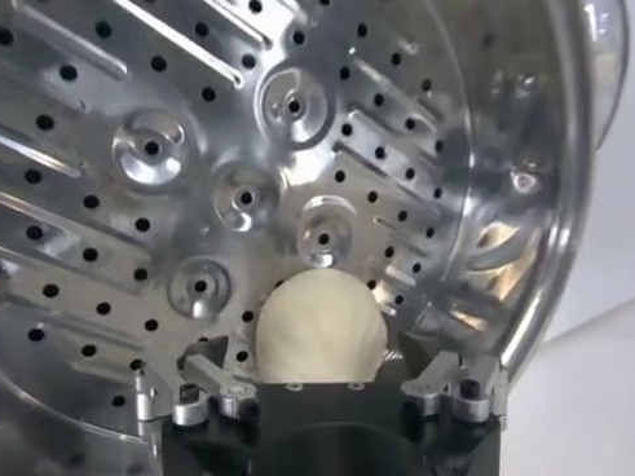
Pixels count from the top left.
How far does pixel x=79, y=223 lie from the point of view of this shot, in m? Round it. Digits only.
0.19
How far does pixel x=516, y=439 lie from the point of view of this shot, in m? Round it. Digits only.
0.44
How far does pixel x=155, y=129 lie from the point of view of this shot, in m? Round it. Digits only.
0.19
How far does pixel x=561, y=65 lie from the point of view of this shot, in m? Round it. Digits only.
0.19
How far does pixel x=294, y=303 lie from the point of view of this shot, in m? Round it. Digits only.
0.24
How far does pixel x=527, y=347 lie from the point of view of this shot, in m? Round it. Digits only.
0.22
